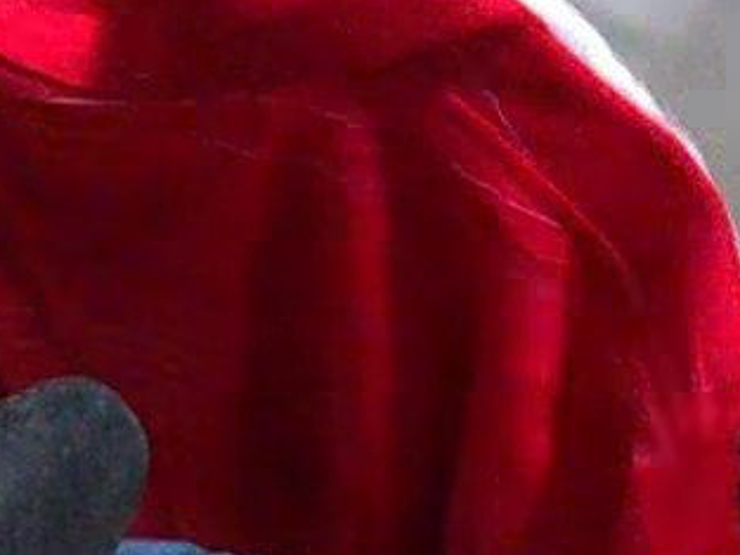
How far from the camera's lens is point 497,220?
0.23m

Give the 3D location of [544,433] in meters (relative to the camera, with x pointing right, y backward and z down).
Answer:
(0.046, -0.252, 0.041)

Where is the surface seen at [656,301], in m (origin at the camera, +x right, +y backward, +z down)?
(0.066, -0.225, 0.006)

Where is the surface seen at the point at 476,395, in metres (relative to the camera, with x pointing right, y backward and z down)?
(0.028, -0.255, 0.032)

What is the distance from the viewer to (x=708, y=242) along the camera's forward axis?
21.7cm

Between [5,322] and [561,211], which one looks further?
[5,322]

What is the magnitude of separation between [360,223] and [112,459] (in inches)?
6.38

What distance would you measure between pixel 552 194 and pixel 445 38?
42 millimetres

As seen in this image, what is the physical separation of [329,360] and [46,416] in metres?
0.20

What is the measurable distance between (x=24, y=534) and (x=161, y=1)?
0.629ft

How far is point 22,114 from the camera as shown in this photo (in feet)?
0.94

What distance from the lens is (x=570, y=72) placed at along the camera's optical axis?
21.1 centimetres

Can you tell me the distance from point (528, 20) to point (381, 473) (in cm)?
14.3

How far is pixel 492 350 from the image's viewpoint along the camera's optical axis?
0.24 meters

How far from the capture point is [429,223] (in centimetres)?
24.1

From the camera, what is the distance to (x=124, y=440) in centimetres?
9.5

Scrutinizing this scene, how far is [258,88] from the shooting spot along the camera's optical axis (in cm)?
24.6

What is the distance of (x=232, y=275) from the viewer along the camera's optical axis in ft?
0.94

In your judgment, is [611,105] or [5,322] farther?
[5,322]

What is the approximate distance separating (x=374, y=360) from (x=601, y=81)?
0.328ft
